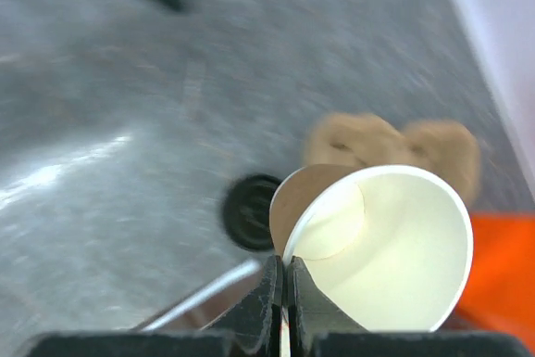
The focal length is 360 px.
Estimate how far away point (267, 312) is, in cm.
9.1
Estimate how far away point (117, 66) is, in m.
0.381
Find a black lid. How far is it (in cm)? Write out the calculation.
Position in the image: (246, 206)
Edge pixels: (244, 247), (254, 176)
Span in the image = √((254 − 244)² + (247 − 176)²) = 72 px
Physical span ≈ 8.1 cm
Depth = focal length × physical span ÷ span in the image = 360 × 8.1 ÷ 72 = 40.5 cm
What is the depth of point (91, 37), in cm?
37.4
